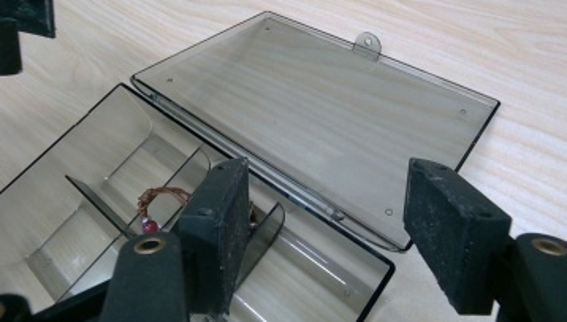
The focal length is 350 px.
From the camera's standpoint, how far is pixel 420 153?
194mm

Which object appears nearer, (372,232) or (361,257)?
(372,232)

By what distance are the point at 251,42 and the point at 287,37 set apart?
0.094ft

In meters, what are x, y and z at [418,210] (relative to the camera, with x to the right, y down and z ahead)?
(0.037, 0.013, 0.091)

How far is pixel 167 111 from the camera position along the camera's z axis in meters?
0.189

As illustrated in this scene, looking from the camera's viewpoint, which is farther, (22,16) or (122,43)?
(122,43)

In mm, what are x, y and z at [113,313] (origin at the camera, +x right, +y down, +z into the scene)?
(-25, 23, 52)

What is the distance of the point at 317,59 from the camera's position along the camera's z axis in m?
0.244

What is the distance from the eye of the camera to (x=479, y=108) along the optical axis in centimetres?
19.9

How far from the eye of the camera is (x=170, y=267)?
0.201 ft

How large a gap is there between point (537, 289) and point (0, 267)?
254 mm

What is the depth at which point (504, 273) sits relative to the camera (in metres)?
0.066

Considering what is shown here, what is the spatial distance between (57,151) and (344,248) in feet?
0.544

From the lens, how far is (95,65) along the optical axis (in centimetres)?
29.3

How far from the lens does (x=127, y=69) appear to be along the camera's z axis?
283 millimetres

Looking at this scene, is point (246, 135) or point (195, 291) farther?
point (246, 135)

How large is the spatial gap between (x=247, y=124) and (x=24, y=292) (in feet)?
0.536
